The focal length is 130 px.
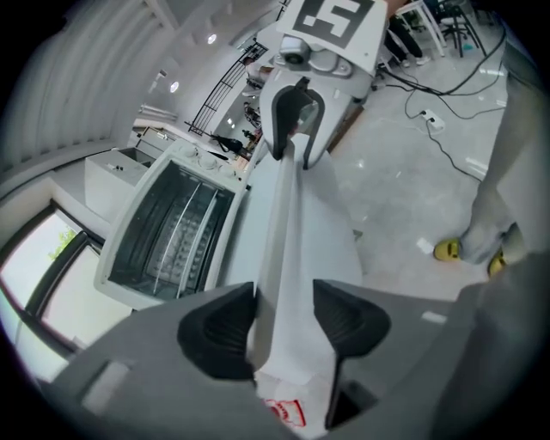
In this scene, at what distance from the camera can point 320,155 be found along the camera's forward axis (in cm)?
14.4

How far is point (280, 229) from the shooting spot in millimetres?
110

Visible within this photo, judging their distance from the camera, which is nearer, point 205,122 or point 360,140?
point 360,140

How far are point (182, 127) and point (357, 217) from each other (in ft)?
25.003

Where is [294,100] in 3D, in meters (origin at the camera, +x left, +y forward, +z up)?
(-0.016, 0.131, 0.149)

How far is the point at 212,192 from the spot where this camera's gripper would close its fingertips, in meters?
0.353

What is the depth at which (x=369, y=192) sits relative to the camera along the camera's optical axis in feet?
2.624

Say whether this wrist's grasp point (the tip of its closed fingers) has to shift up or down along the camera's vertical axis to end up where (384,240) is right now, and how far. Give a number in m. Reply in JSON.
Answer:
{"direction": "down", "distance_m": 0.066}

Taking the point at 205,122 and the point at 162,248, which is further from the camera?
the point at 205,122

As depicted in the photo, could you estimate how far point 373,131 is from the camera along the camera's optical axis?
2.928 ft

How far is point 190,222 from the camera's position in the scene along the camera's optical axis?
44.3cm

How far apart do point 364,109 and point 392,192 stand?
1186 millimetres

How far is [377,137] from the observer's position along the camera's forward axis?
0.840m

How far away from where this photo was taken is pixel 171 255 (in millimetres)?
364

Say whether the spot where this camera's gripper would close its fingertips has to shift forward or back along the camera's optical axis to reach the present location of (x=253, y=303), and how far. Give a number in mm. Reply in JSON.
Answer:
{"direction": "back", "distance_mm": 26}

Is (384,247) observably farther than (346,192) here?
No

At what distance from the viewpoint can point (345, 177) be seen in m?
1.027

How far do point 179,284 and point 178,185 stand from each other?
0.333 metres

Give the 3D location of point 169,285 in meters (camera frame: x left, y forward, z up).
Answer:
(0.373, 0.327, -0.224)

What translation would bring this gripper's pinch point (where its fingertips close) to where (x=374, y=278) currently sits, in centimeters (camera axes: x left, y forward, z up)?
(-49.1, 47.1, -27.1)

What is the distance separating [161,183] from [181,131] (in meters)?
6.935

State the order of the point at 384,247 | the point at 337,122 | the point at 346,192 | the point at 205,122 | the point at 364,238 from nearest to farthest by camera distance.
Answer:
the point at 337,122, the point at 384,247, the point at 364,238, the point at 346,192, the point at 205,122

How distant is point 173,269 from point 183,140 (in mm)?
411

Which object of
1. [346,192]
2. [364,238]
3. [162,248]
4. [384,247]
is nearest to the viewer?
[162,248]

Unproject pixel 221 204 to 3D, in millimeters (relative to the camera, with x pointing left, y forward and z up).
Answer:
(201, 410, 50)

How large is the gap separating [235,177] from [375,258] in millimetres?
786

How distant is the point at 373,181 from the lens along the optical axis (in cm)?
79.0
